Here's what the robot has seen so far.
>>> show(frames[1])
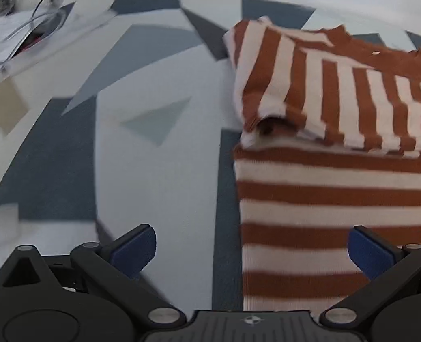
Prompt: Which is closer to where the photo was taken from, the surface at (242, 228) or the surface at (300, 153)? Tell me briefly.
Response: the surface at (242, 228)

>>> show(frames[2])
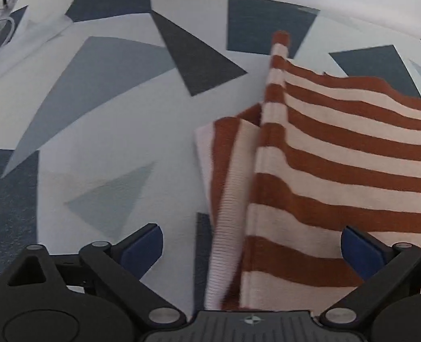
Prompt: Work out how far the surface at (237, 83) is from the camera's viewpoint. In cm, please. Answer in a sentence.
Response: It's about 23.5cm away.

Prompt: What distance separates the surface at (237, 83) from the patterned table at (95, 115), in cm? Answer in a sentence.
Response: I get 11.4cm.

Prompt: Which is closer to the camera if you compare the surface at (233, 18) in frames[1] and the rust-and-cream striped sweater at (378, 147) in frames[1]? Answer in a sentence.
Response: That would be the rust-and-cream striped sweater at (378, 147) in frames[1].

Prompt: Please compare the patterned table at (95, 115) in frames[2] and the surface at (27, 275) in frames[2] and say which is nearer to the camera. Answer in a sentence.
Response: The surface at (27, 275) in frames[2] is closest.

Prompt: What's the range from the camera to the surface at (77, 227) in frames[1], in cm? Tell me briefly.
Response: About 19.1cm.

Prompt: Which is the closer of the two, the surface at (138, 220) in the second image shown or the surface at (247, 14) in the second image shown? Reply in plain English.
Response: Should be the surface at (138, 220) in the second image shown.

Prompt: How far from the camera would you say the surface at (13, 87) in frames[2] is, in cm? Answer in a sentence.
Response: That's 23.4cm.

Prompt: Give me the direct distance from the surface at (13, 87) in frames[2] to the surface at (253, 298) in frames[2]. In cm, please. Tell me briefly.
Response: Just about 26.9cm.

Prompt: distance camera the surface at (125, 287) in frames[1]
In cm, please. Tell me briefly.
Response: 7.6cm.

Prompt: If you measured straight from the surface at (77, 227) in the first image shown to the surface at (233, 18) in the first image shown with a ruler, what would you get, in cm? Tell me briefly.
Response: Somewhere around 30.4cm.

